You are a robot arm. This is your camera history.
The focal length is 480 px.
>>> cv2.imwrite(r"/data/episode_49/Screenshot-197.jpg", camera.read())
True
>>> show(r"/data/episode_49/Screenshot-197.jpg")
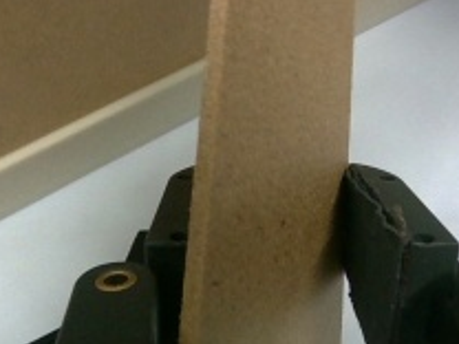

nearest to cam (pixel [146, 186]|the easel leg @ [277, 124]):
The easel leg @ [277, 124]
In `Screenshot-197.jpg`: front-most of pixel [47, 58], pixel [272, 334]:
Pixel [272, 334]
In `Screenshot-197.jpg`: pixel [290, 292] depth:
3.0 in
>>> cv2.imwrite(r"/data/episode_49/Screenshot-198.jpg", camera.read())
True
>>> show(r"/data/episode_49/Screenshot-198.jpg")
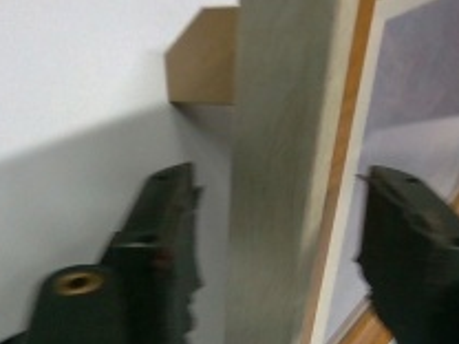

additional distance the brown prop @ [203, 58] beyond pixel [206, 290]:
2.4 in
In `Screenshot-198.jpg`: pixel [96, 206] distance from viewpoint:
8.8 in
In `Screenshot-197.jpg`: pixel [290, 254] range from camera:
3.0 in
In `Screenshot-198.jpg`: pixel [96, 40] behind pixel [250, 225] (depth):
8.4 in
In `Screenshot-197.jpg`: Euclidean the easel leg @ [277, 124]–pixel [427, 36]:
6.5 in
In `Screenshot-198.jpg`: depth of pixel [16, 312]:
7.1 in
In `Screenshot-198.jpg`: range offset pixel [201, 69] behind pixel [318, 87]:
7.9 in
